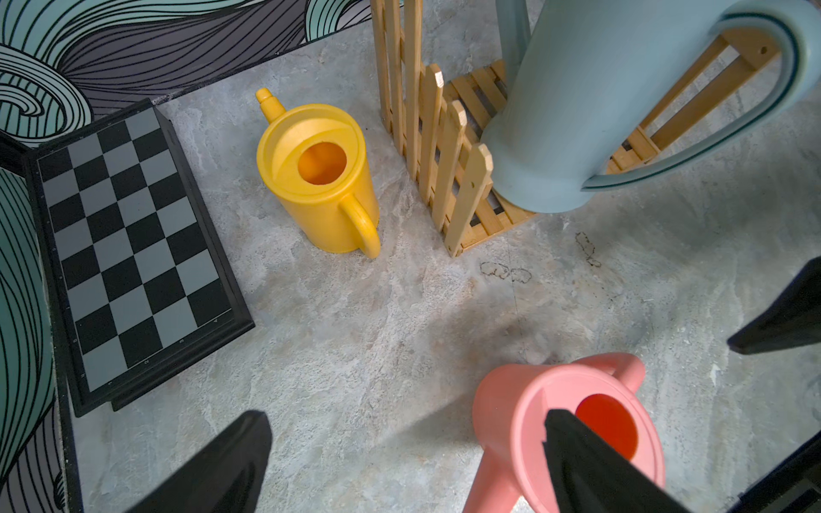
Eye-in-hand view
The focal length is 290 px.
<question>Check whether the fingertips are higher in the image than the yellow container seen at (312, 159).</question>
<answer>no</answer>
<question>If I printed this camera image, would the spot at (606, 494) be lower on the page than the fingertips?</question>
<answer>yes</answer>
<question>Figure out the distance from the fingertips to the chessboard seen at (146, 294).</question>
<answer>33.6 cm</answer>
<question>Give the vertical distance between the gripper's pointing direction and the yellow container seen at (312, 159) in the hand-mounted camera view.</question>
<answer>4.8 cm up</answer>
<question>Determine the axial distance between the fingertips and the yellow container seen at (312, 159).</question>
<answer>20.8 cm</answer>
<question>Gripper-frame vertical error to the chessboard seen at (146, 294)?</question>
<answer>7.5 cm down</answer>
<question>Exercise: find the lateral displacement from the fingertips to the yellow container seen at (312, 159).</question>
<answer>8.4 cm left</answer>
